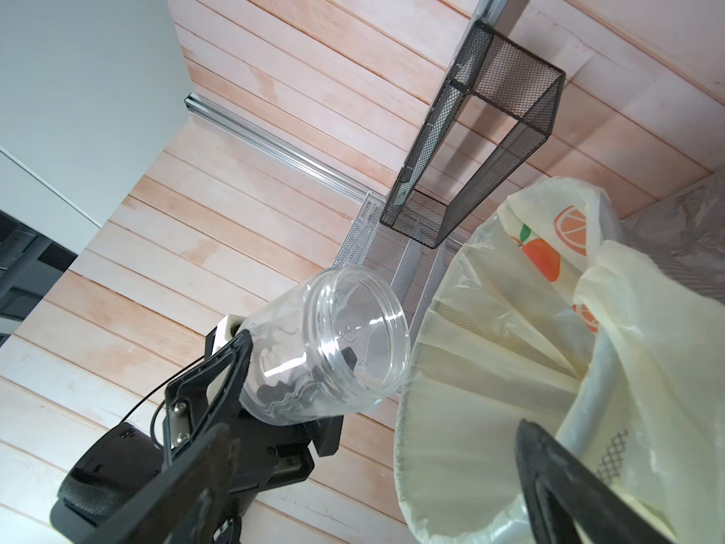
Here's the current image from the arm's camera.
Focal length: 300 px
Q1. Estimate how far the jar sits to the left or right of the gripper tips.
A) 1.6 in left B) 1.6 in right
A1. A

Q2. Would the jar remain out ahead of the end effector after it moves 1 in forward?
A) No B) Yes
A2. B

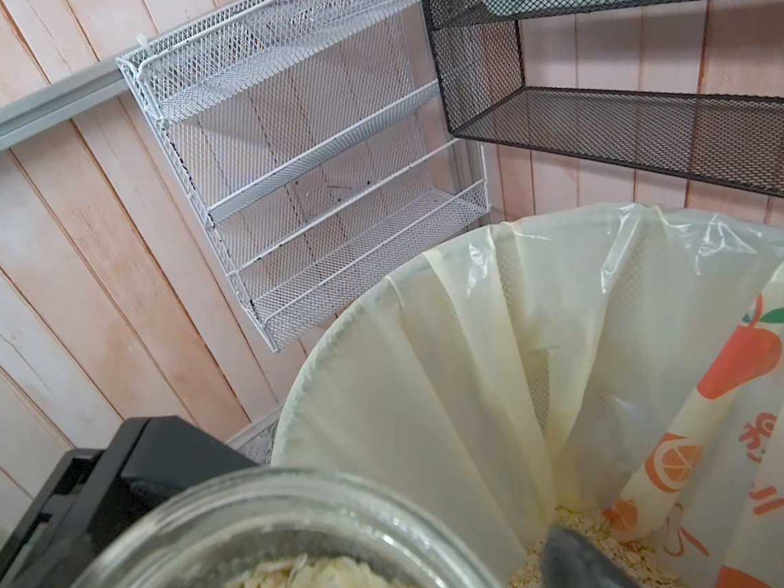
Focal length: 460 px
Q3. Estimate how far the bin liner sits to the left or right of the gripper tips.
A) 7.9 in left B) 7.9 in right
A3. B

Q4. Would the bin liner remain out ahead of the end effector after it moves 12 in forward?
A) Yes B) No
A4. B

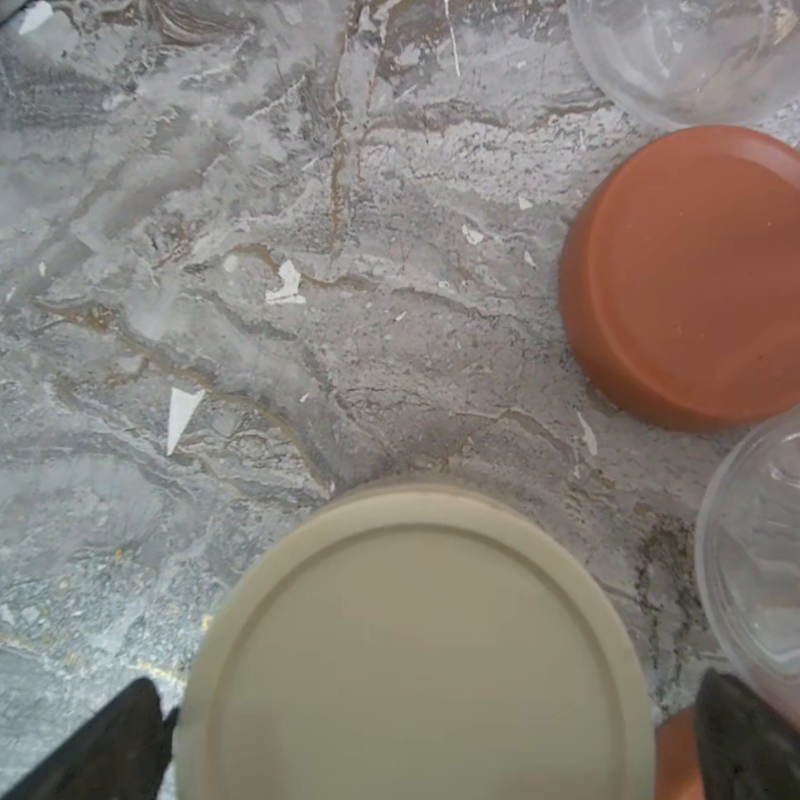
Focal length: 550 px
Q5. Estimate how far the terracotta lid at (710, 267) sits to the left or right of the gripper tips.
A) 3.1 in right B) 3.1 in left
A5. A

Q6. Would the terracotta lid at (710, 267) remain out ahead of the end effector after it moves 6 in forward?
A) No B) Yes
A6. A

